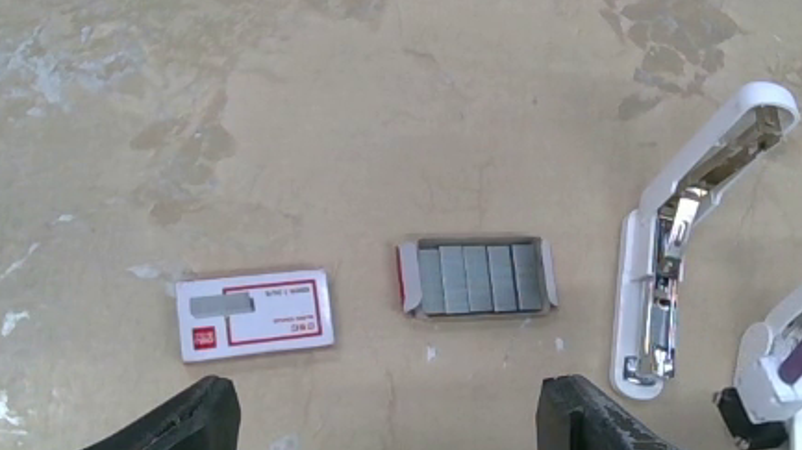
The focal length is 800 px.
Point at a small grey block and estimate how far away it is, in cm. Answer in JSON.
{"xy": [501, 269], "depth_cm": 41.2}
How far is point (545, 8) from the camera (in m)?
0.467
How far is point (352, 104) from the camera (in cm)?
41.8
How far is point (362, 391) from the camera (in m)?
0.386
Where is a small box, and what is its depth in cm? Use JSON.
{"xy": [245, 315], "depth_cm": 36.2}
